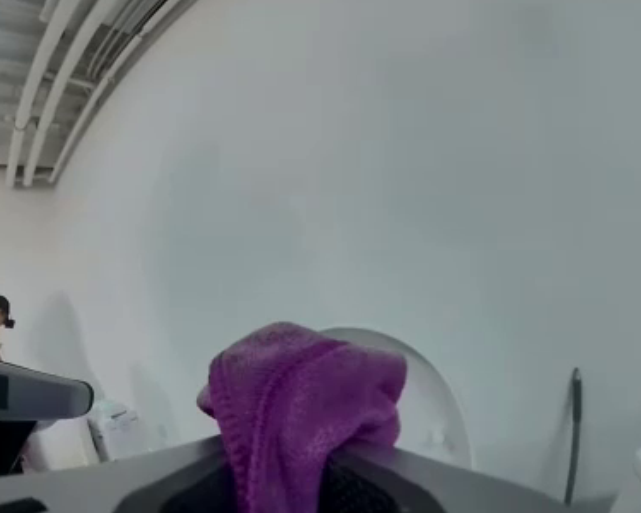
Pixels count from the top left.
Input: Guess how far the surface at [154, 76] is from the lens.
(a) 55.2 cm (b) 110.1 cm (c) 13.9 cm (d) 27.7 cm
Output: (b)
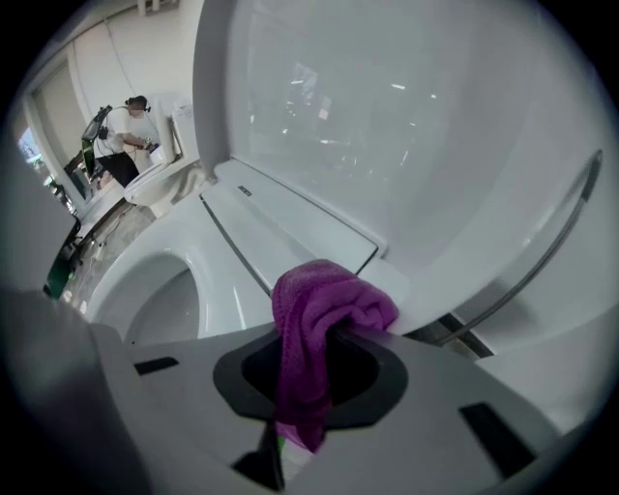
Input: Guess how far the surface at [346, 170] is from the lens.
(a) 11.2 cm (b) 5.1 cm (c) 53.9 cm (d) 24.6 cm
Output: (a)
